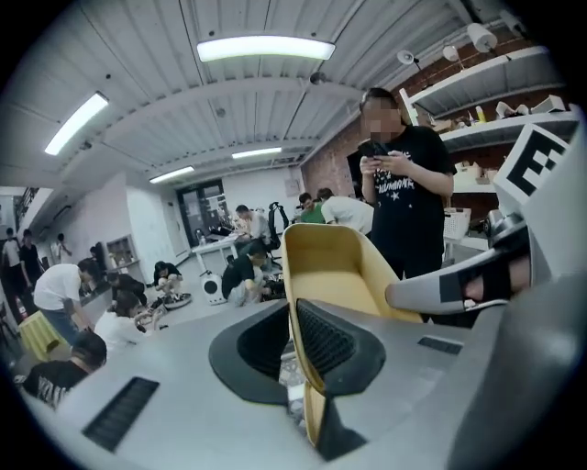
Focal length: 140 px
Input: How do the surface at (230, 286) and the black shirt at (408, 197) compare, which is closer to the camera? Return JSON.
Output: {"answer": "black shirt at (408, 197)"}
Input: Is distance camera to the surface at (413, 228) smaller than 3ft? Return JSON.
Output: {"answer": true}
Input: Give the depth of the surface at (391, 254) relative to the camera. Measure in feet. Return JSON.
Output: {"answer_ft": 1.9}
